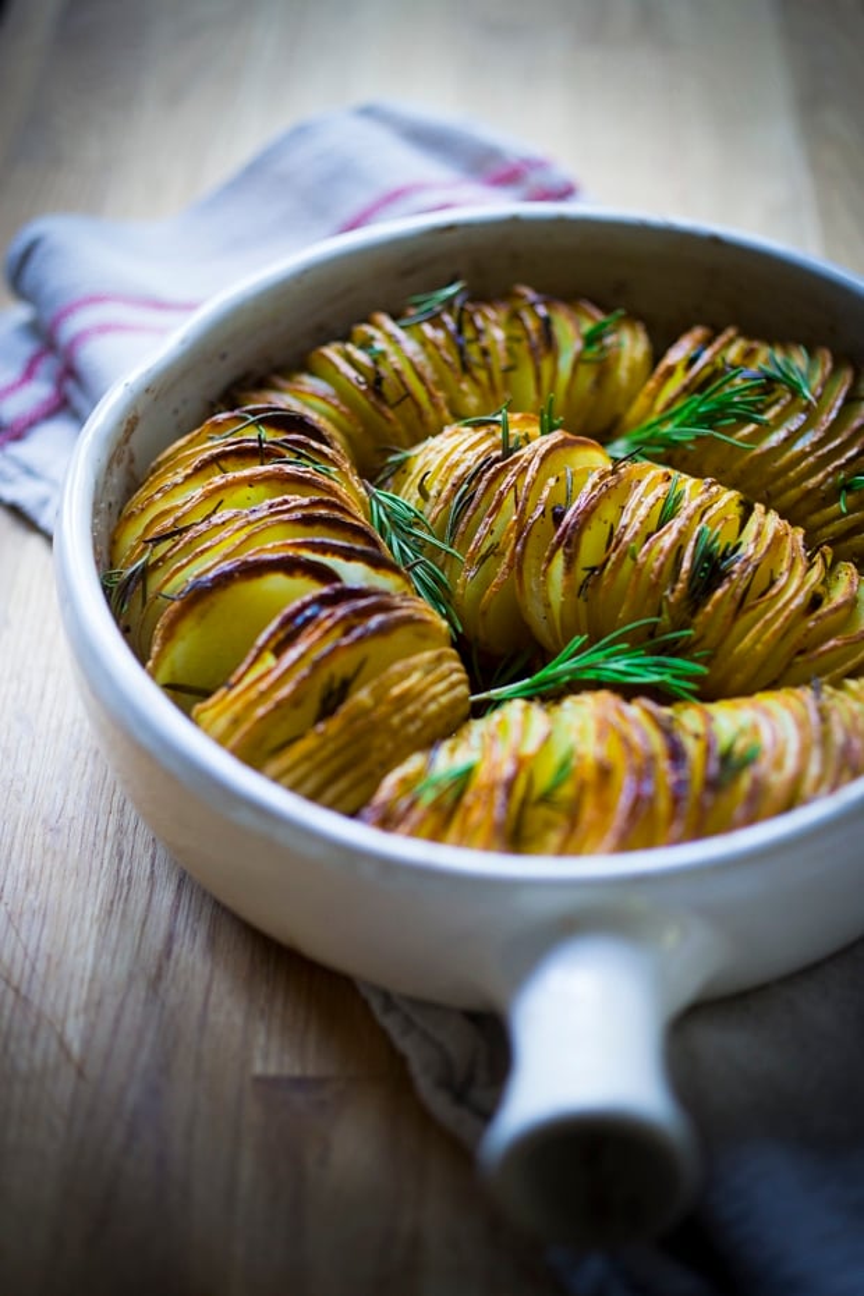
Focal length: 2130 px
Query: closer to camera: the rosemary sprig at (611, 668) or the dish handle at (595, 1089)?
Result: dish handle
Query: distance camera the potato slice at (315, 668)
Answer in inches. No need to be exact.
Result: 19
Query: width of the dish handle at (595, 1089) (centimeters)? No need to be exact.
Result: 4
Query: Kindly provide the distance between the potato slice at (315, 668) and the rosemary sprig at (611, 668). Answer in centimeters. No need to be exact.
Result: 8
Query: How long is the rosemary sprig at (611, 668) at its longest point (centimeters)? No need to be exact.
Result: 6
